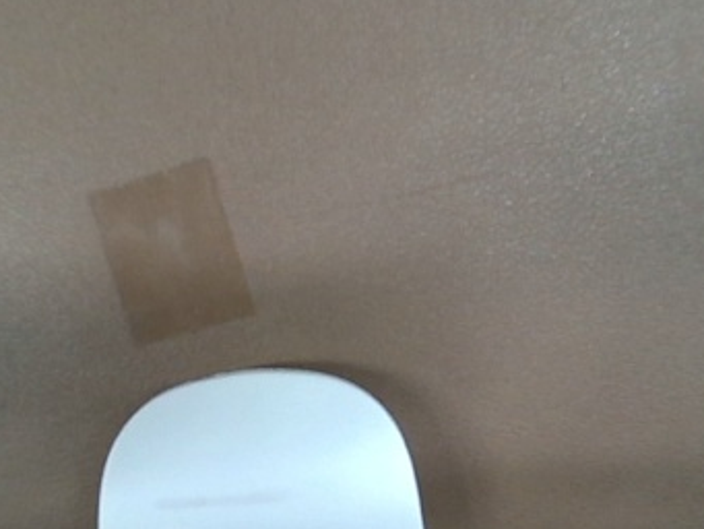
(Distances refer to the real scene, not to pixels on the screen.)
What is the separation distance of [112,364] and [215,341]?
0.020 m

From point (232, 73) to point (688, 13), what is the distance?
0.263 feet

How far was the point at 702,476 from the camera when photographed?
15.0 centimetres

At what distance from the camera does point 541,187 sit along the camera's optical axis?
0.148 metres

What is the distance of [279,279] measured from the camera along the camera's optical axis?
0.484 ft

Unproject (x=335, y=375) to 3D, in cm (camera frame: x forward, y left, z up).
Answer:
(14.8, 0.3, -2.1)

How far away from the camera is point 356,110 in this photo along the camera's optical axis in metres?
0.147

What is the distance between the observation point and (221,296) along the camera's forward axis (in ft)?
0.484

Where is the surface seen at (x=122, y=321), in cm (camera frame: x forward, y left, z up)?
(14.7, 4.3, -1.1)

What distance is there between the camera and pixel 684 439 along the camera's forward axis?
0.492 feet

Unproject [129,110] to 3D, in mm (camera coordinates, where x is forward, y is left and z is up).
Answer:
(146, 40, 27)

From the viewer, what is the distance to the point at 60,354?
0.483ft

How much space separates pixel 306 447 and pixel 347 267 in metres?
0.034

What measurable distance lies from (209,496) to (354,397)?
0.031 m

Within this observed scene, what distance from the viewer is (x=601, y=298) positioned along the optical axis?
0.488 feet

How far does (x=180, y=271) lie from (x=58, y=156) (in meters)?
0.030

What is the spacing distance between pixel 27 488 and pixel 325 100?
0.303 feet

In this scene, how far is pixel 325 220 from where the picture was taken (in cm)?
14.8
